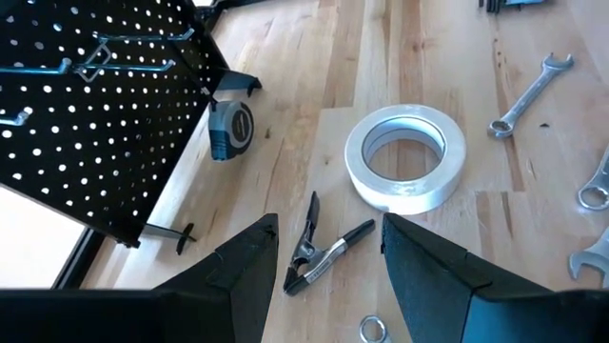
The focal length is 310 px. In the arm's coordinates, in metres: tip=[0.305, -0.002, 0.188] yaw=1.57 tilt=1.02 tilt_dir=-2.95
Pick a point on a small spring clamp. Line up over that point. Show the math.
Small spring clamp: pixel (323, 252)
Where the gripper would land: (388, 328)
Offset right in the picture ≈ -0.049 m
Offset up in the picture ≈ 0.064 m
Picture right, in the arm's axes = (cos(yaw), sin(yaw)) = (cos(1.57), sin(1.57)) = (0.001, 1.000)
Picture up, in the arm's axes = (-sin(yaw), cos(yaw)) = (-1.000, 0.001)
Move = offset right × picture right + offset up × picture up = -0.049 × (0.001, 1.000) + 0.064 × (-1.000, 0.001) = (-0.064, -0.049) m
Goal = tip + move = (0.305, -0.002) + (-0.064, -0.049) = (0.241, -0.051) m
Distance to move = √((-0.064)² + (-0.049)²) = 0.081 m
Lined up already (within 0.02 m)? 0.081 ≥ 0.02, so no
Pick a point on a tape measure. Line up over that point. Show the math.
Tape measure: pixel (231, 129)
Where the gripper would land: (388, 328)
Offset right in the picture ≈ -0.140 m
Offset up in the picture ≈ 0.204 m
Picture right, in the arm's axes = (cos(yaw), sin(yaw)) = (cos(1.57), sin(1.57)) = (0.001, 1.000)
Picture up, in the arm's axes = (-sin(yaw), cos(yaw)) = (-1.000, 0.001)
Move = offset right × picture right + offset up × picture up = -0.140 × (0.001, 1.000) + 0.204 × (-1.000, 0.001) = (-0.204, -0.140) m
Goal = tip + move = (0.305, -0.002) + (-0.204, -0.140) = (0.101, -0.142) m
Distance to move = √((-0.204)² + (-0.140)²) = 0.247 m
Lined up already (within 0.02 m)? 0.247 ≥ 0.02, so no
